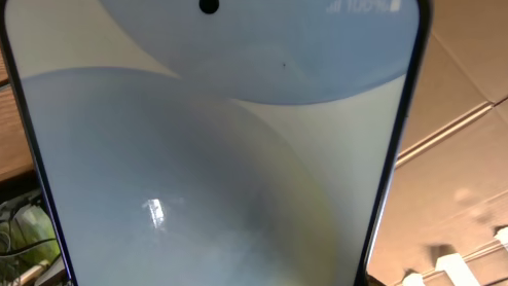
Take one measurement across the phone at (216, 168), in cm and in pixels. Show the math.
Physical size ≈ 7.3 cm
Endpoints: (36, 168), (392, 168)
Size in pixels = 392 − 36 = 356 px
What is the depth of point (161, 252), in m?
0.078
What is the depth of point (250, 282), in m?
0.080
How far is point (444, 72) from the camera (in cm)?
73.3
